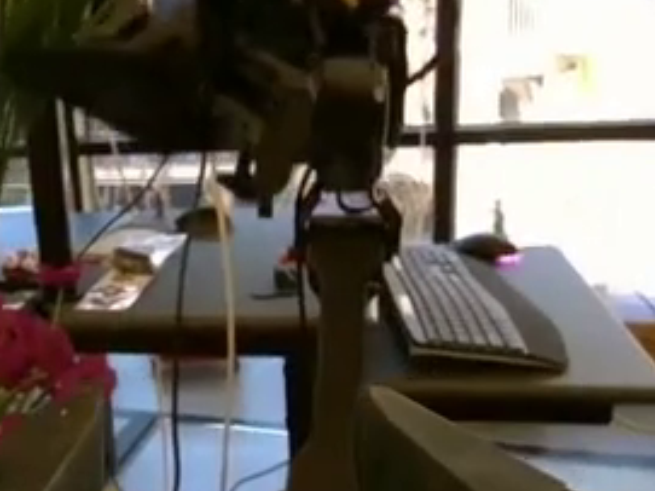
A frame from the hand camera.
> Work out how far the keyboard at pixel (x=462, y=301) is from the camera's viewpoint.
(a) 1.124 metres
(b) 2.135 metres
(a)
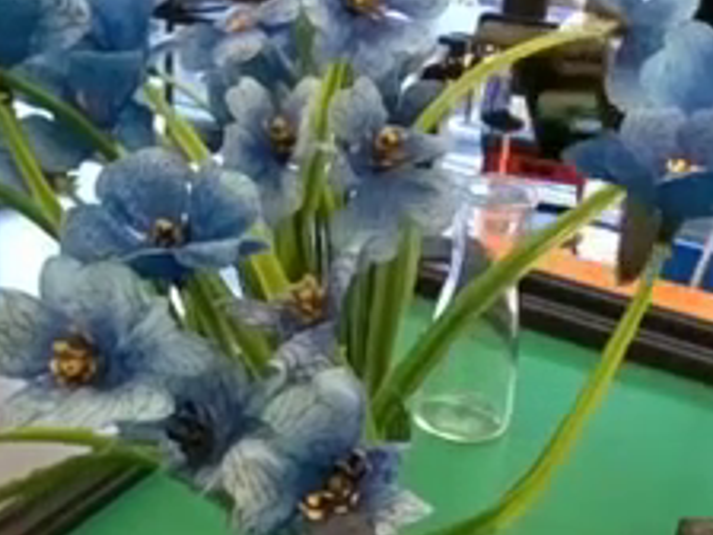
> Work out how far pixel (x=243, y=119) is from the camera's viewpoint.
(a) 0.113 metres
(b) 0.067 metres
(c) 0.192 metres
(c)
